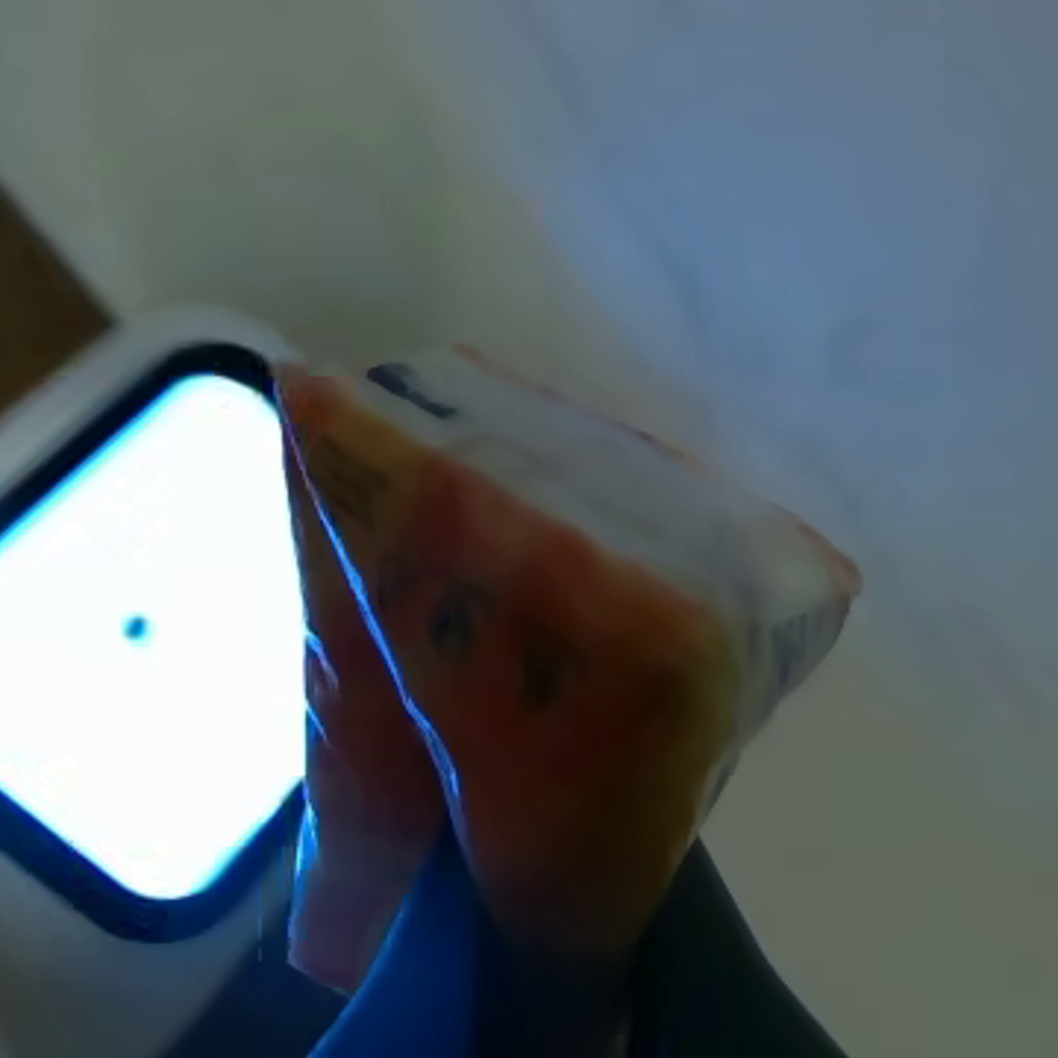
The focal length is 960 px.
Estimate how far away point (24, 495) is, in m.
0.15
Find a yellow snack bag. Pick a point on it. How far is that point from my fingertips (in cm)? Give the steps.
Where the fingertips would meet: at (532, 874), depth ≈ 9.5 cm
Yellow snack bag: at (580, 606), depth ≈ 6.6 cm
Ahead = object depth − fingertip depth = 6.6 − 9.5 = -2.9 cm
Right of the fingertips ≈ 0.3 cm
Down from the fingertips ≈ -2.9 cm
Distance = √(ahead² + right² + down²) = √((-2.9)² + 0.3² + (-2.9)²) = 4.1 cm
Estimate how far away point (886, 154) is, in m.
0.17
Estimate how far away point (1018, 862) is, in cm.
25.5
